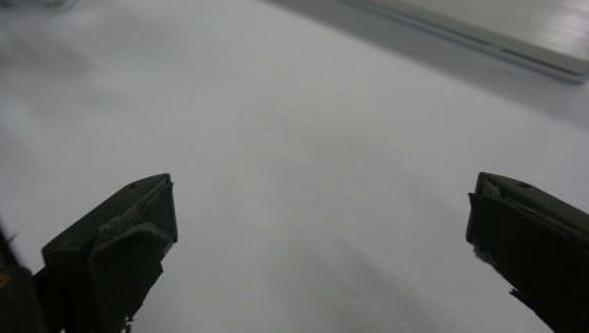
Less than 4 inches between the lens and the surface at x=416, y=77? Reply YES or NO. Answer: NO
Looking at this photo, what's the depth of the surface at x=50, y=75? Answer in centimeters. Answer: 23.0 centimeters
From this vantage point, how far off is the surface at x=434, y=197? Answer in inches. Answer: 6.1 inches
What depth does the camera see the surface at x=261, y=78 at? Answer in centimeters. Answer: 22.0 centimeters
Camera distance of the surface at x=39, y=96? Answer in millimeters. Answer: 215 millimeters
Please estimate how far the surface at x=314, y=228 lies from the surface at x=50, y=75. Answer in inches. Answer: 9.3 inches
